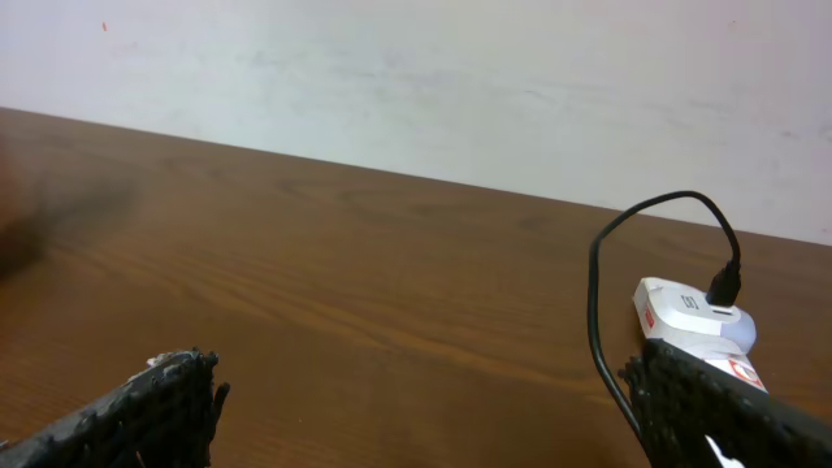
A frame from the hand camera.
What is the depth gap between the gripper fingertips and the white adapter, along the approach direction only?
A: 0.30 m B: 0.18 m
Answer: B
lateral delta fingertips to the white adapter
A: left 0.22 m B: right 0.22 m
Answer: B
